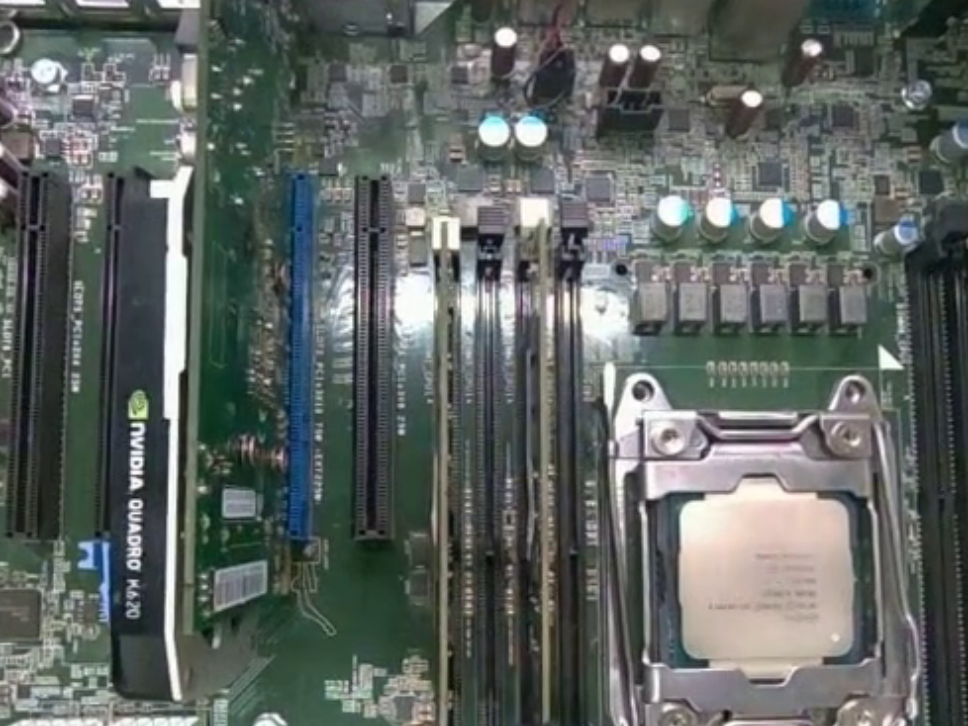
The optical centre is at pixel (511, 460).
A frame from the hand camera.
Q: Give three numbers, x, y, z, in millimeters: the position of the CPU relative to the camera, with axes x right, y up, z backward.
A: [61, -29, -190]
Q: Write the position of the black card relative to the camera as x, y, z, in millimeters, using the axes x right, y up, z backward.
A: [-59, 5, -125]
